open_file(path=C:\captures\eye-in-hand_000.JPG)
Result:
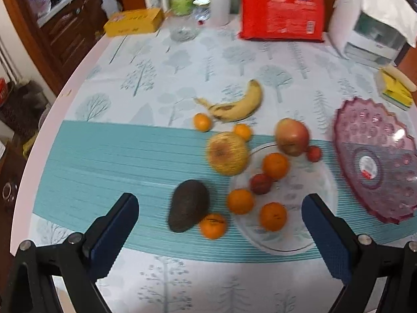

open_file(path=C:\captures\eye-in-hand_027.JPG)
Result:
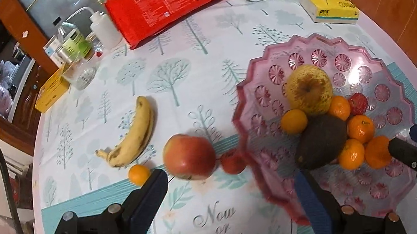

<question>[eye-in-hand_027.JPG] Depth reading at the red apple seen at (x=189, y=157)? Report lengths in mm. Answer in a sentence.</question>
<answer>I'd say 200 mm.</answer>
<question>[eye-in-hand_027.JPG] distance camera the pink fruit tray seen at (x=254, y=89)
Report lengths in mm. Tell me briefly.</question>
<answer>Estimated at 226 mm.</answer>
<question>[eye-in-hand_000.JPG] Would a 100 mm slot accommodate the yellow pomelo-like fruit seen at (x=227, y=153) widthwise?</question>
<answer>Yes</answer>
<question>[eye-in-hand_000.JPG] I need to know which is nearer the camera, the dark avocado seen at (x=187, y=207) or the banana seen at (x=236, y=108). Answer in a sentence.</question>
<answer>Pretty sure it's the dark avocado.</answer>
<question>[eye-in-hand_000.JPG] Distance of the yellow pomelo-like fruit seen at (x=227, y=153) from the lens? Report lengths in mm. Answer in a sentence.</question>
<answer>It's 304 mm away.</answer>
